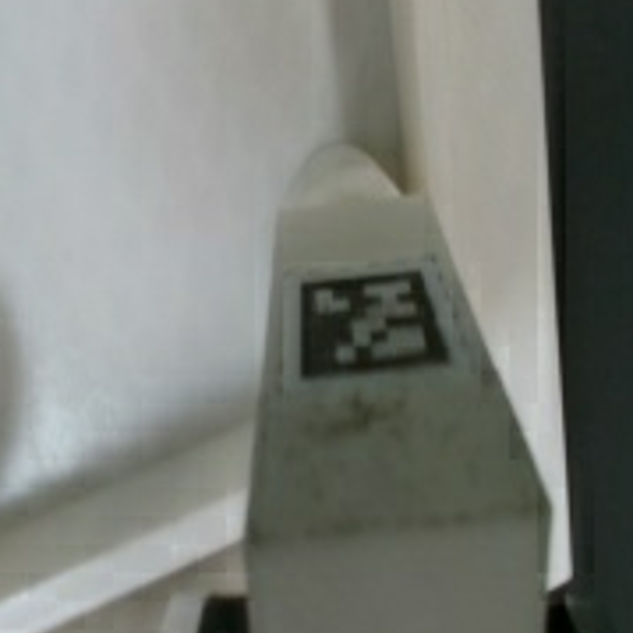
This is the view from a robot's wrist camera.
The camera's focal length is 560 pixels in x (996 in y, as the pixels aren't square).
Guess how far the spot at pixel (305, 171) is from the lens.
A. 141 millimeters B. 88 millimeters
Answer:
A. 141 millimeters
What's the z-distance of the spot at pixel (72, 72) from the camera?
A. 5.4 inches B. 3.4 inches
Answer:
A. 5.4 inches
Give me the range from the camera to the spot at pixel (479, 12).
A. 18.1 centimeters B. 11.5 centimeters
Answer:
B. 11.5 centimeters
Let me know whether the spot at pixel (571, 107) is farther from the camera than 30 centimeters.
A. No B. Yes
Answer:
A. No
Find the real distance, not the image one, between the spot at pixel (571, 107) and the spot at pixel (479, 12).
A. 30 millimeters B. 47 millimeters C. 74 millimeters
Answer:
B. 47 millimeters
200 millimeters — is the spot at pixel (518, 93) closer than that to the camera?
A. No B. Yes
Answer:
B. Yes
